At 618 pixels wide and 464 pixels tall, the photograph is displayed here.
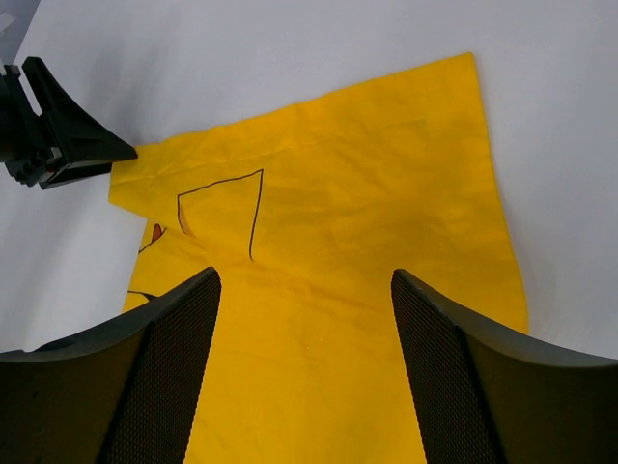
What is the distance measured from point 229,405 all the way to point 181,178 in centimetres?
22.5

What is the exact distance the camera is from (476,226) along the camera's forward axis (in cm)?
28.7

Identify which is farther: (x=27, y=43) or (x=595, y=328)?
(x=27, y=43)

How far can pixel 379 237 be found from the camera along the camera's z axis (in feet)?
1.003

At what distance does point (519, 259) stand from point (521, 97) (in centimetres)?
12.6

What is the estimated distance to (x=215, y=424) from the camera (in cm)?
35.8

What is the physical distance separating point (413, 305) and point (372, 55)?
0.944 feet

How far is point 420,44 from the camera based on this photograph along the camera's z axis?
325 mm

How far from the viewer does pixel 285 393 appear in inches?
13.12

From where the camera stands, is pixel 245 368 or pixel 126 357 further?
pixel 245 368

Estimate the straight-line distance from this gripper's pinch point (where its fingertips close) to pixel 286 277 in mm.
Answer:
195

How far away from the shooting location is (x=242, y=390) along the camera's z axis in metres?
0.350

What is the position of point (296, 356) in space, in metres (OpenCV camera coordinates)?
(-0.012, 0.109, 0.332)

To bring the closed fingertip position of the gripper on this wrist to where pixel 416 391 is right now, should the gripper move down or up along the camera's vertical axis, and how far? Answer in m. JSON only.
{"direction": "down", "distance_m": 0.032}

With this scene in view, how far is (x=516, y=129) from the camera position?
11.42 inches

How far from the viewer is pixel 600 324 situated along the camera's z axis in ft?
0.847

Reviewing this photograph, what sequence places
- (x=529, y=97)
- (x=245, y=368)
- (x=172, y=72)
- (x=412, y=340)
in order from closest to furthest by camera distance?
(x=412, y=340), (x=529, y=97), (x=245, y=368), (x=172, y=72)

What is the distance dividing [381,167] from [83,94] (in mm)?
403

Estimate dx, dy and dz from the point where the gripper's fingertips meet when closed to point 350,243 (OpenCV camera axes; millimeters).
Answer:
(35, -9, 163)

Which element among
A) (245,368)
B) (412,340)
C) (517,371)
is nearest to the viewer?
(517,371)

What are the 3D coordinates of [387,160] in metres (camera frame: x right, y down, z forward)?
(0.066, -0.060, 0.321)

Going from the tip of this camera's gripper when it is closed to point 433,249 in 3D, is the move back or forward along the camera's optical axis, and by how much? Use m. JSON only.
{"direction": "forward", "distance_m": 0.139}

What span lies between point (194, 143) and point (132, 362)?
34.4cm

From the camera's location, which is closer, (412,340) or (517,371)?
(517,371)

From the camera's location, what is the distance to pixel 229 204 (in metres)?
0.355

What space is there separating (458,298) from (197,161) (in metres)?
0.274

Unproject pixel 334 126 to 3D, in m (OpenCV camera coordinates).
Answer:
(0.022, -0.096, 0.344)
